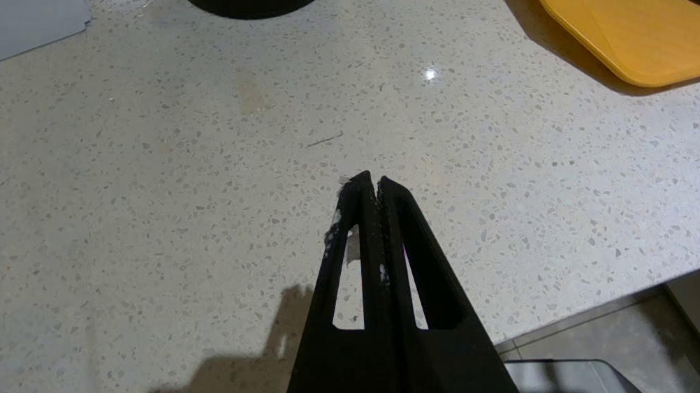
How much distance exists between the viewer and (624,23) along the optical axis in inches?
13.44

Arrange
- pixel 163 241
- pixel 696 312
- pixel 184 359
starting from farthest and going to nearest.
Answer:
pixel 696 312
pixel 163 241
pixel 184 359

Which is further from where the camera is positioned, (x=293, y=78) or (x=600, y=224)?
(x=293, y=78)

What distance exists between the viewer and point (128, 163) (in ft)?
0.94

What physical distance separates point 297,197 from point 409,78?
0.12 m

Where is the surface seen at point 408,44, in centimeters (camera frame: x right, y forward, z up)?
(4.2, 33.6, 11.1)

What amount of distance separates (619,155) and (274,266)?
9.00 inches

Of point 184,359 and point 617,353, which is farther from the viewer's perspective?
point 617,353

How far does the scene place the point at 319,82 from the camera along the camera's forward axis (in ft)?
1.04

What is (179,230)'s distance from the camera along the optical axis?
266mm

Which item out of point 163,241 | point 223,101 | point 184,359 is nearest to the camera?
point 184,359

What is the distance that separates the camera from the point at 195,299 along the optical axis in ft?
0.81

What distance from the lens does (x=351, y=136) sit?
0.30 m

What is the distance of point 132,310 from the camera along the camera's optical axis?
0.801 ft

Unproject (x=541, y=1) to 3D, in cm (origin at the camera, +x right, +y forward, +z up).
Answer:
(13.4, 32.6, 13.7)

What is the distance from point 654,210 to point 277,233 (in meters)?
0.23

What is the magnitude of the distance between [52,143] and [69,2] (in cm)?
13.2

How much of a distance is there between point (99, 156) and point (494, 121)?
260 mm

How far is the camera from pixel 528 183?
0.29m

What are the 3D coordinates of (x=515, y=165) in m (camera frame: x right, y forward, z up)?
(0.104, 0.292, 0.020)

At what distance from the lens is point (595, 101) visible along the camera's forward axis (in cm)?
31.5

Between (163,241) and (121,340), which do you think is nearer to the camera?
(121,340)

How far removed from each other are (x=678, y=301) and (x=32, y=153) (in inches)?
49.27
